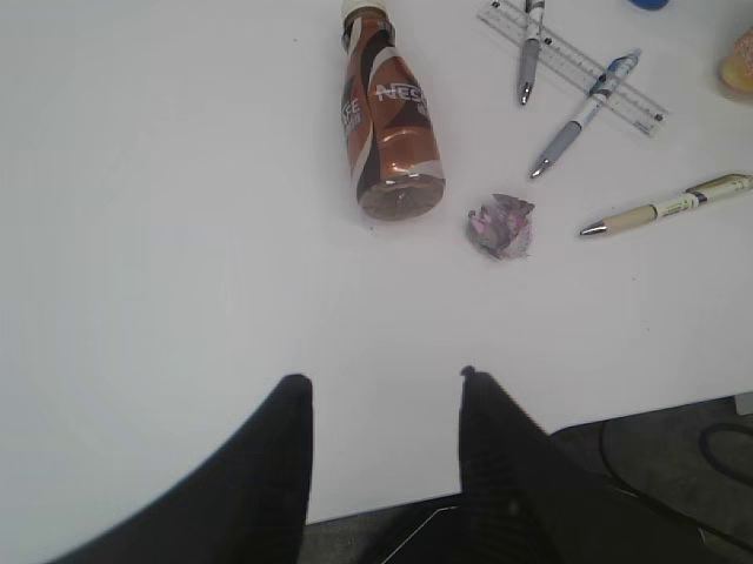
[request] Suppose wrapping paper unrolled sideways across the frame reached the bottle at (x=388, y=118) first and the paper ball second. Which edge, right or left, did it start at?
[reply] Left.
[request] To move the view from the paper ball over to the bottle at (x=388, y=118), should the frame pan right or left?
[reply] Left.
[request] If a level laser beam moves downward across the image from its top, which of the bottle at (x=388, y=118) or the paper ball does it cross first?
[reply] The bottle.
